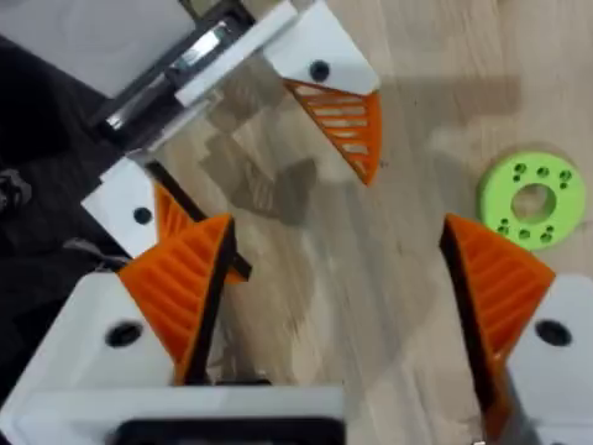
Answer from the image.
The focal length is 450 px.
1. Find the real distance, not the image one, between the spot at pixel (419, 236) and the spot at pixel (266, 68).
roughly 21.1 centimetres
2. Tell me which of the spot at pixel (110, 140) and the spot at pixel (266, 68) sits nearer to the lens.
Should be the spot at pixel (110, 140).
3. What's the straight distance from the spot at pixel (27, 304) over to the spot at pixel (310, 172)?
They're about 111.1 centimetres apart.
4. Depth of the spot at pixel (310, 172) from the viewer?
About 42.6 centimetres.
